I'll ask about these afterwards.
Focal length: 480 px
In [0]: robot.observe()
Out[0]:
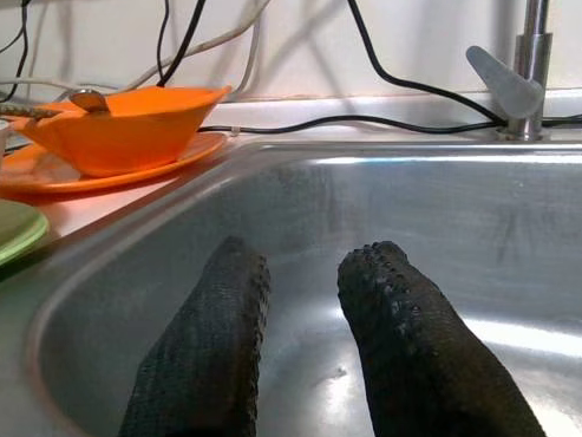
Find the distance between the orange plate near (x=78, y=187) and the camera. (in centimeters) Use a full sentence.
The orange plate near (x=78, y=187) has a depth from the camera of 36.0 cm.
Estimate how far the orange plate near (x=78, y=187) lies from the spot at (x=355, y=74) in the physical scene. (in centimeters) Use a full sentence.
The direct distance between the spot at (x=355, y=74) and the orange plate near (x=78, y=187) works out to 30.9 cm.
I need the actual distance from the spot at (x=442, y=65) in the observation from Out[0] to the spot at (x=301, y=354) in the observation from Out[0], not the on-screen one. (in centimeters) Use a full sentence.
The vector from the spot at (x=442, y=65) in the observation from Out[0] to the spot at (x=301, y=354) in the observation from Out[0] has a length of 31.7 cm.
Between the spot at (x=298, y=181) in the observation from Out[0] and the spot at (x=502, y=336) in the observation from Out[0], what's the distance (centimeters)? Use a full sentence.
The spot at (x=502, y=336) in the observation from Out[0] lies at a distance from the spot at (x=298, y=181) in the observation from Out[0] of about 22.6 cm.
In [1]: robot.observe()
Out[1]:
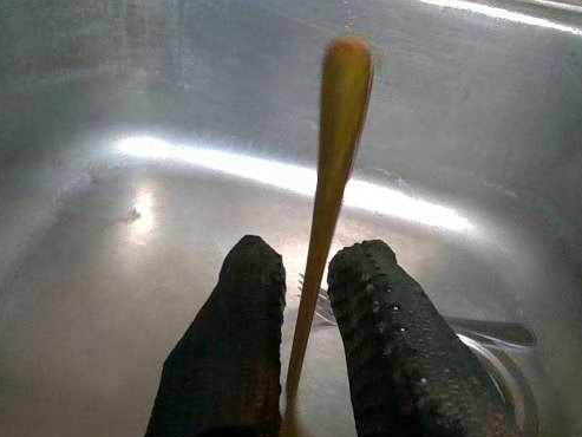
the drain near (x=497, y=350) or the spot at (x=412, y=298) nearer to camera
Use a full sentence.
Comparing the drain near (x=497, y=350) with the spot at (x=412, y=298), the nearer to the camera is the spot at (x=412, y=298).
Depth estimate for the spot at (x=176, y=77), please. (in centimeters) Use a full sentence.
The spot at (x=176, y=77) lies at roughly 36.3 cm from the camera.
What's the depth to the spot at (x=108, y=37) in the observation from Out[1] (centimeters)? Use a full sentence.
The camera sees the spot at (x=108, y=37) in the observation from Out[1] at a depth of 33.5 cm.
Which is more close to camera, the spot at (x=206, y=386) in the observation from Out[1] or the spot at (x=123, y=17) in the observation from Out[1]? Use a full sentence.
In the comparison between the spot at (x=206, y=386) in the observation from Out[1] and the spot at (x=123, y=17) in the observation from Out[1], the closer to the camera is the spot at (x=206, y=386) in the observation from Out[1].
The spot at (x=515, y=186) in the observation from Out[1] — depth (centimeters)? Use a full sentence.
Looking through the camera, the spot at (x=515, y=186) in the observation from Out[1] is about 36.6 cm away.
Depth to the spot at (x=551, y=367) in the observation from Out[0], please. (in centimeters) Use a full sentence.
The spot at (x=551, y=367) in the observation from Out[0] is at a depth of 39.7 cm.
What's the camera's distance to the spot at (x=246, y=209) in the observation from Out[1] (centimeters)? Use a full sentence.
The spot at (x=246, y=209) in the observation from Out[1] has a depth from the camera of 38.8 cm.
